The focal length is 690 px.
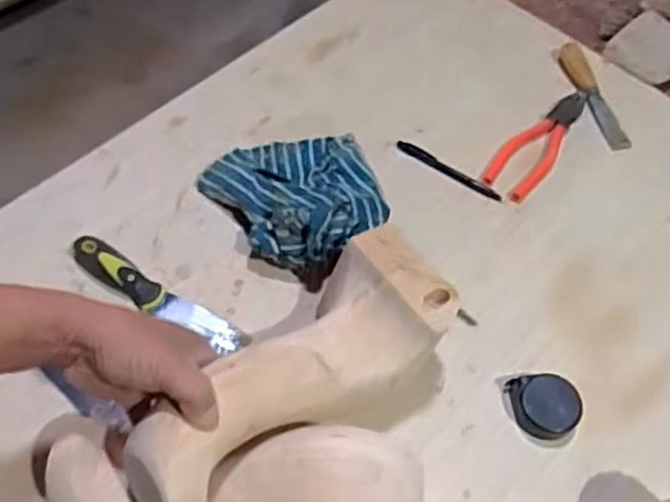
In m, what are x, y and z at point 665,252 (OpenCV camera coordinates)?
(0.354, 0.002, 0.741)

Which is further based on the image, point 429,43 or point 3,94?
point 3,94

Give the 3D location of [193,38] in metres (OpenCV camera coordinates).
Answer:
(-0.375, -0.561, 1.836)

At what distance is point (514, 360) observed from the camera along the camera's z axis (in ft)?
2.146

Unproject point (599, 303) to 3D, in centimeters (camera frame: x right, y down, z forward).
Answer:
(26.7, 5.3, 70.0)

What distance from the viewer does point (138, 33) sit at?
6.049 ft

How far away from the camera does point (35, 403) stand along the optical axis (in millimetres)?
618

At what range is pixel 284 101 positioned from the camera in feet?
2.714

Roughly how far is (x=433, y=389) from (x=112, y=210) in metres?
0.375

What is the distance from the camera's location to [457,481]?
0.599 meters

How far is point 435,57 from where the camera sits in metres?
0.877

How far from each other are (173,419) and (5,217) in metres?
0.350

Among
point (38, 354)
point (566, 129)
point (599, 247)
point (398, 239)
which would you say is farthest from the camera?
point (566, 129)

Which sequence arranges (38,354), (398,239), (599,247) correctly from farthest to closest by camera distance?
1. (599,247)
2. (398,239)
3. (38,354)

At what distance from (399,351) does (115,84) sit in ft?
4.751

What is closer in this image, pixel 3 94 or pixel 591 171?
pixel 591 171

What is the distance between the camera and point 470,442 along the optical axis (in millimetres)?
616

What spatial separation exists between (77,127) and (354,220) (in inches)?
48.55

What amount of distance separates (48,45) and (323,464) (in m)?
1.644

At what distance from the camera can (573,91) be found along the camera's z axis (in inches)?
33.47

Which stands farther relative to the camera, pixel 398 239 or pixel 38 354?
pixel 398 239

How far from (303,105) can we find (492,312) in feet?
1.098

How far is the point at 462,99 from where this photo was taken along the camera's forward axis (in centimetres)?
84.4
